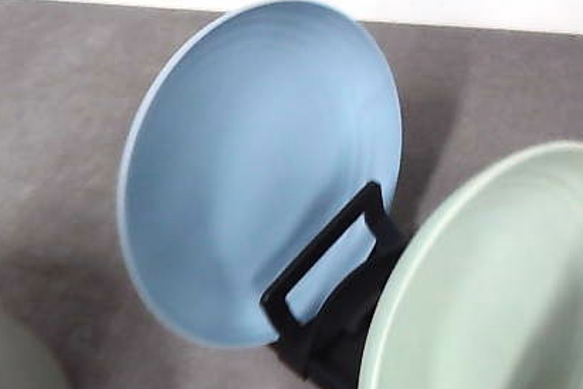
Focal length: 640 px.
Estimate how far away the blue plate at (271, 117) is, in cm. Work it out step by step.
Real span ≈ 19.7 cm
Edge pixels: (141, 294), (365, 30)
Span in pixels = √((365 - 141)² + (294 - 30)²) = 346 px
Depth = focal length × real span / span in pixels = 640 × 19.7 / 346 = 36.4 cm
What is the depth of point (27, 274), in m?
0.514
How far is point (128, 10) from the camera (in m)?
0.643
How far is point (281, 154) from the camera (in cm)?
39.1
